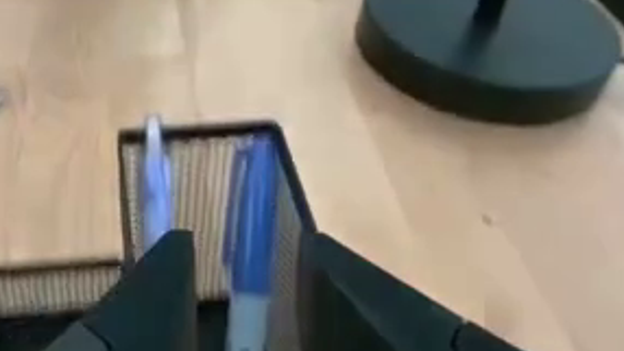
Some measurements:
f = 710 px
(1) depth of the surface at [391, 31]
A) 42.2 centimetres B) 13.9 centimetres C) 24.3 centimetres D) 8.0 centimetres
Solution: A) 42.2 centimetres
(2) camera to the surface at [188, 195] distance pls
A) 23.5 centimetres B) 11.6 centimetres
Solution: A) 23.5 centimetres
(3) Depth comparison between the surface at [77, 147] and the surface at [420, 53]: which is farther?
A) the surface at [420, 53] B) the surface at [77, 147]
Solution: A) the surface at [420, 53]
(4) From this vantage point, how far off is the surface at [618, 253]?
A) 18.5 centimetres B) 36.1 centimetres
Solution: B) 36.1 centimetres
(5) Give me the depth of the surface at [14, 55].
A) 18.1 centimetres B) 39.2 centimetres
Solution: B) 39.2 centimetres
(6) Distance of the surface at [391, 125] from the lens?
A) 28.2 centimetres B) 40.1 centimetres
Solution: B) 40.1 centimetres
